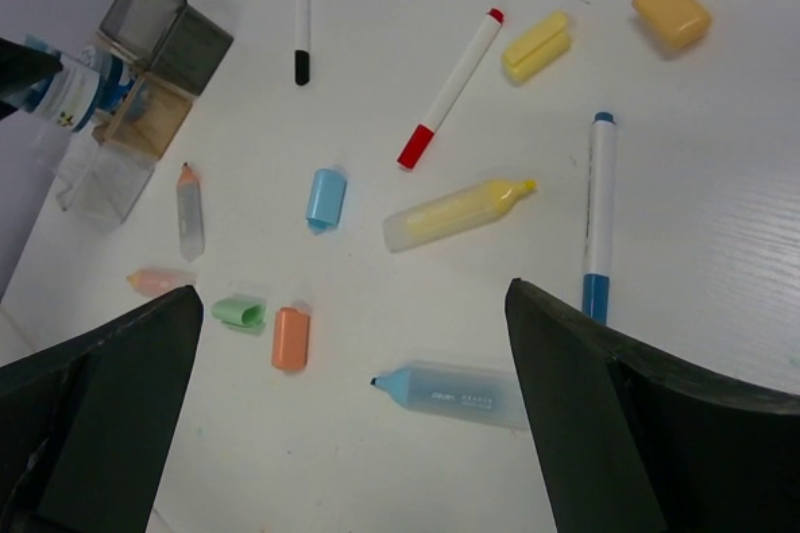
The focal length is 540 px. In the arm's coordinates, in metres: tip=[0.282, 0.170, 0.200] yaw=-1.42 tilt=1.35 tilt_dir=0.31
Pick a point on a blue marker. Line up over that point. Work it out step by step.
Blue marker: pixel (603, 131)
Going straight down, the gripper lands at: (554, 375)
Gap right in the image ≈ 0.051 m
Gap up in the image ≈ 0.124 m
Image right, in the arm's axes = (cos(yaw), sin(yaw)) = (cos(-1.42), sin(-1.42)) = (0.150, -0.989)
Image up, in the arm's axes = (-sin(yaw), cos(yaw)) = (0.989, 0.150)
Move = gap right × image right + gap up × image up = 0.051 × (0.150, -0.989) + 0.124 × (0.989, 0.150) = (0.130, -0.032) m
New position = tip + move = (0.282, 0.170) + (0.130, -0.032) = (0.412, 0.138) m
Length of the move = √(0.130² + (-0.032)²) = 0.134 m
Lined up already (within 0.02 m)? 0.134 ≥ 0.02, so no
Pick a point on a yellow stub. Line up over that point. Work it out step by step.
Yellow stub: pixel (672, 12)
Going straight down, the gripper lands at: (554, 375)
Gap right in the image ≈ 0.099 m
Gap up in the image ≈ 0.172 m
Image right, in the arm's axes = (cos(yaw), sin(yaw)) = (cos(-1.42), sin(-1.42)) = (0.150, -0.989)
Image up, in the arm's axes = (-sin(yaw), cos(yaw)) = (0.989, 0.150)
Move = gap right × image right + gap up × image up = 0.099 × (0.150, -0.989) + 0.172 × (0.989, 0.150) = (0.185, -0.072) m
New position = tip + move = (0.282, 0.170) + (0.185, -0.072) = (0.467, 0.098) m
Length of the move = √(0.185² + (-0.072)²) = 0.199 m
Lined up already (within 0.02 m)? 0.199 ≥ 0.02, so no
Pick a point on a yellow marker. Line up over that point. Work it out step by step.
Yellow marker: pixel (547, 41)
Going straight down, the gripper lands at: (554, 375)
Gap right in the image ≈ 0.034 m
Gap up in the image ≈ 0.190 m
Image right, in the arm's axes = (cos(yaw), sin(yaw)) = (cos(-1.42), sin(-1.42)) = (0.150, -0.989)
Image up, in the arm's axes = (-sin(yaw), cos(yaw)) = (0.989, 0.150)
Move = gap right × image right + gap up × image up = 0.034 × (0.150, -0.989) + 0.190 × (0.989, 0.150) = (0.193, -0.005) m
New position = tip + move = (0.282, 0.170) + (0.193, -0.005) = (0.475, 0.165) m
Length of the move = √(0.193² + (-0.005)²) = 0.193 m
Lined up already (within 0.02 m)? 0.193 ≥ 0.02, so no
